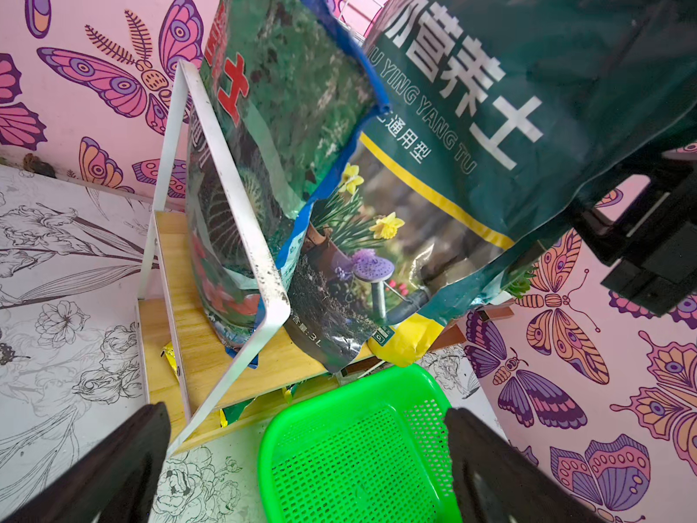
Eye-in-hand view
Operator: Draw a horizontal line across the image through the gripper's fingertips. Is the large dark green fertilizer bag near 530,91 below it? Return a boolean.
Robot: False
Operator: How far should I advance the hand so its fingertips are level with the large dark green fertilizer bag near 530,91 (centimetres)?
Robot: 10.6
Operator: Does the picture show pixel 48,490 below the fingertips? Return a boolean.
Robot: True
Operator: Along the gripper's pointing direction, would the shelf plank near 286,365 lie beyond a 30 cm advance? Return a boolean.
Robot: False
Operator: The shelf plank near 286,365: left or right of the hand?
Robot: left
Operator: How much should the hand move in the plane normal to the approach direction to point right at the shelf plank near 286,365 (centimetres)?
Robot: 1.9 to the left and 12.8 down
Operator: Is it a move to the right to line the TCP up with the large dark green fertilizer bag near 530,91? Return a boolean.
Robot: True
